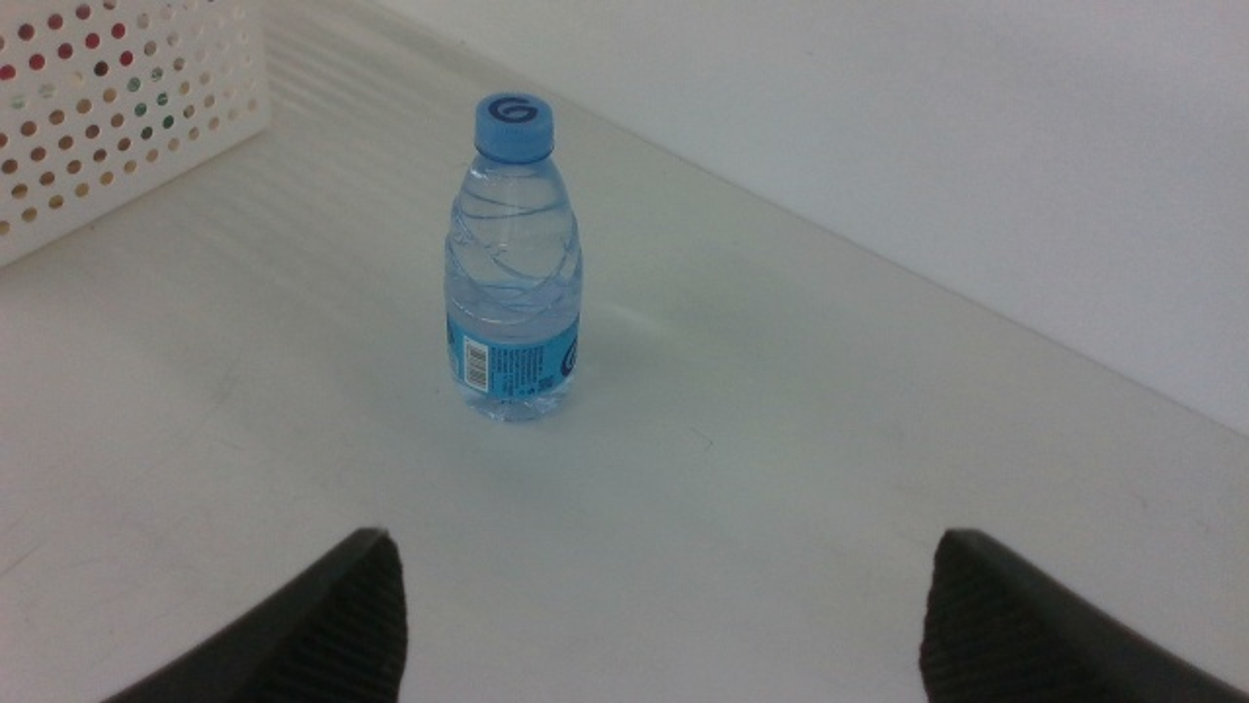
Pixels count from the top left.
the bottle width estimate (cm): 6.2
the bottle depth from viewpoint (cm): 38.1
